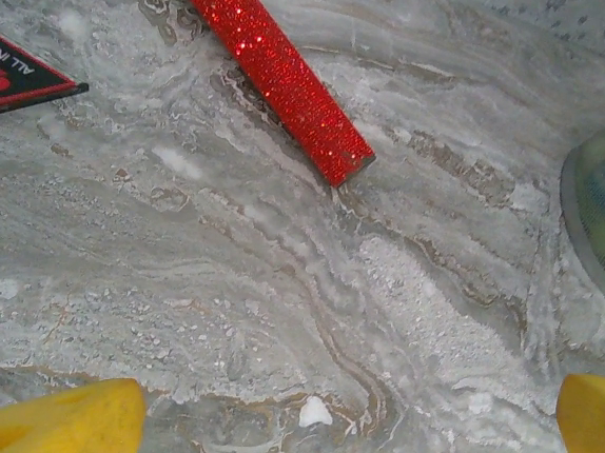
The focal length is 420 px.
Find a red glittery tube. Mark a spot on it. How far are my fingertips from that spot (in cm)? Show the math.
Where the fingertips would meet: at (348, 400), depth ~ 9.3 cm
Red glittery tube: at (237, 17), depth ~ 27.5 cm
Ahead = object depth - fingertip depth = 27.5 - 9.3 = 18.2 cm
Right of the fingertips ~ -7.2 cm
Down from the fingertips ~ -18.8 cm
Straight-line distance = sqrt(ahead**2 + right**2 + down**2) = sqrt(18.2**2 + (-7.2)**2 + (-18.8)**2) = 27.1 cm
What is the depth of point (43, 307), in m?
0.211
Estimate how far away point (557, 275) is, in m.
0.388
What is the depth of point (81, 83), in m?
0.244
